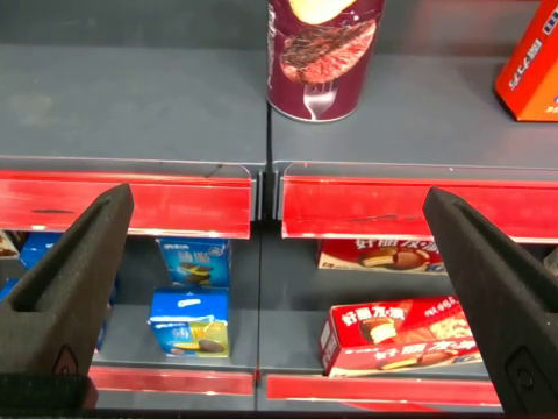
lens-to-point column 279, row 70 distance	23.6 centimetres
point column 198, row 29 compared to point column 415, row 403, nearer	point column 198, row 29
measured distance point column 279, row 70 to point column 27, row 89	19.2 centimetres
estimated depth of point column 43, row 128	24.5 centimetres
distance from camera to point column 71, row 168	23.1 centimetres
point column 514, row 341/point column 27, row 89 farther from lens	point column 27, row 89
